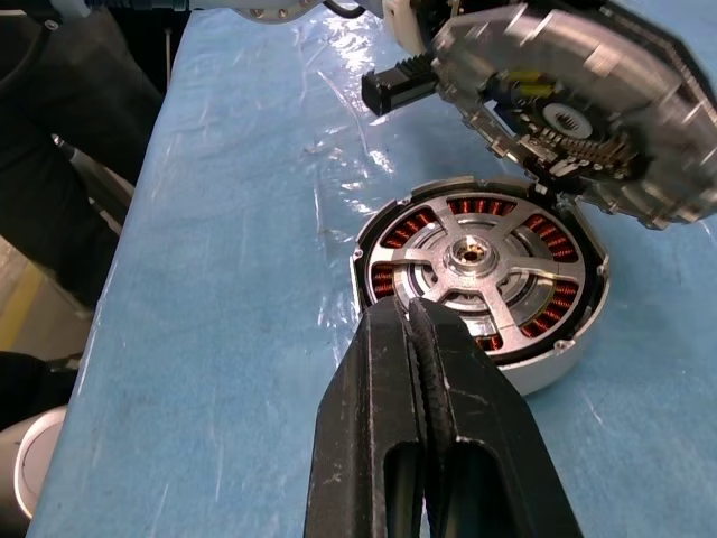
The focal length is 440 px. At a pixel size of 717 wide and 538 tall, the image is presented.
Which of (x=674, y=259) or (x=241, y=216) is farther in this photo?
(x=241, y=216)

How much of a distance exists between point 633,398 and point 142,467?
18.9cm

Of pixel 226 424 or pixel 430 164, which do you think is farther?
pixel 430 164

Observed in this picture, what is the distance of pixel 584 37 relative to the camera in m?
0.105

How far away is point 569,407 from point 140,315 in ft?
0.677

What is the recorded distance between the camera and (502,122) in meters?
0.169

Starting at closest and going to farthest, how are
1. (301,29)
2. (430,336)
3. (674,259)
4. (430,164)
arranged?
(430,336), (674,259), (430,164), (301,29)

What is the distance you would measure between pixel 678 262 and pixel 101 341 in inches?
10.78

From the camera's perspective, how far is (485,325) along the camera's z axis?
0.155m

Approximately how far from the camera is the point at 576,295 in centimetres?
15.1

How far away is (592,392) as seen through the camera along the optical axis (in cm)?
15.9

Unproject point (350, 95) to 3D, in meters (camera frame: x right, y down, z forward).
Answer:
(-0.004, -0.131, 0.324)

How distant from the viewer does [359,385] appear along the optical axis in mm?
70

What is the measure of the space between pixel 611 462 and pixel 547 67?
0.124 m

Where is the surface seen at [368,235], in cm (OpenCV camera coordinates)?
(0.5, -1.6, 18.8)

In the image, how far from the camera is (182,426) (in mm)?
187

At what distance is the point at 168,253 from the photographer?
0.260 m

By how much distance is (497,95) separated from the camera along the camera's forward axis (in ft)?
0.494

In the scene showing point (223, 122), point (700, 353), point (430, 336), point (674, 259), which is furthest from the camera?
point (223, 122)

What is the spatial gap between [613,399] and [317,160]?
0.206 meters

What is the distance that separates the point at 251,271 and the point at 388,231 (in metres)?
0.085

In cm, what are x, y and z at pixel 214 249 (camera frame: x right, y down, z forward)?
(-8.0, -1.4, 25.2)

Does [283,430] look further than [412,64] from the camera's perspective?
Yes
